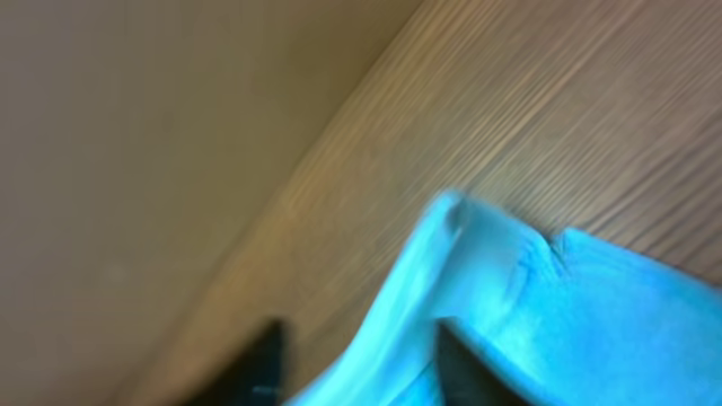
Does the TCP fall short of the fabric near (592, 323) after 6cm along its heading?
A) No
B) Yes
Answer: B)
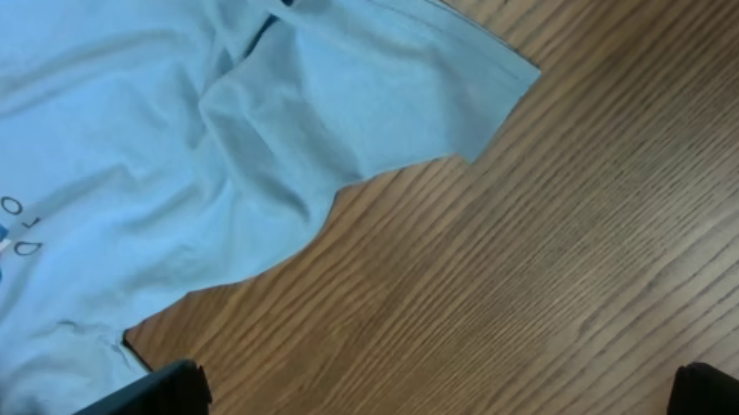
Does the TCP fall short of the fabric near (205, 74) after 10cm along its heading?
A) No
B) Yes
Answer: B)
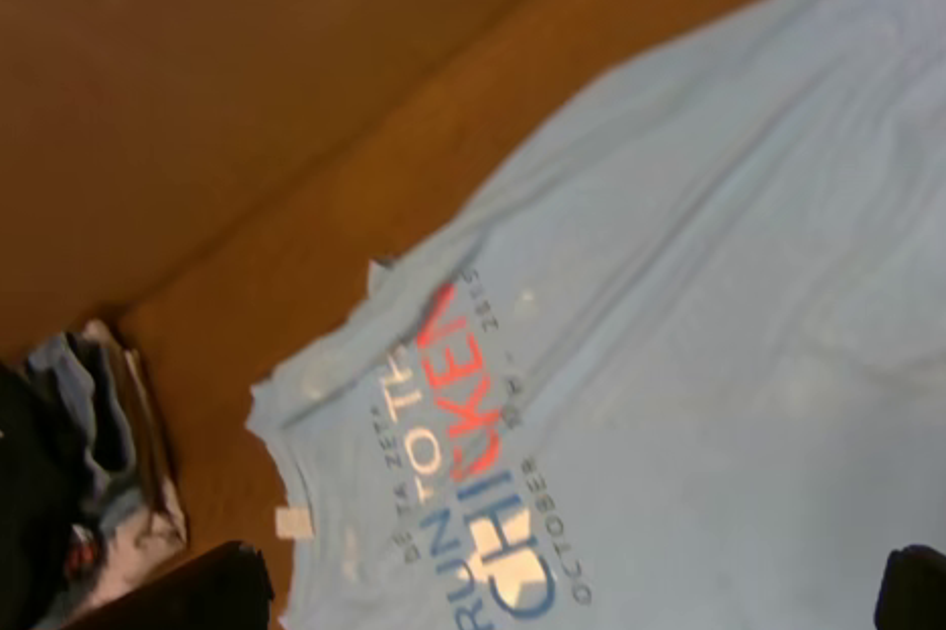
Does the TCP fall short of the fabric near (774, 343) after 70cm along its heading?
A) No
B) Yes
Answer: A)
